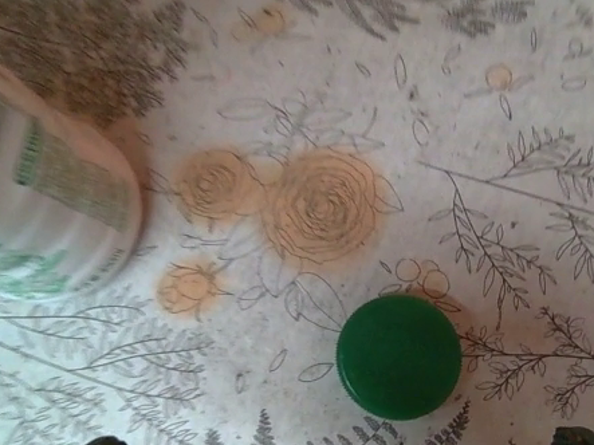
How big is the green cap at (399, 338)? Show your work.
Actual span ~ 3.8 cm
Edge pixels: (399, 295), (399, 418)
Span in pixels = 418 - 295 = 123 px
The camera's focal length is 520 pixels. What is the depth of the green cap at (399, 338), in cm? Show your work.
Depth = focal length * actual span / span in pixels = 520 * 3.8 / 123 = 16.1 cm
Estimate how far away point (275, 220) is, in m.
0.19
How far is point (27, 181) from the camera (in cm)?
13.1
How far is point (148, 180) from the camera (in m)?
0.20
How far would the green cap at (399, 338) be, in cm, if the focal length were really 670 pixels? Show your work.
Depth = focal length * actual span / span in pixels = 670 * 3.8 / 123 = 20.7 cm
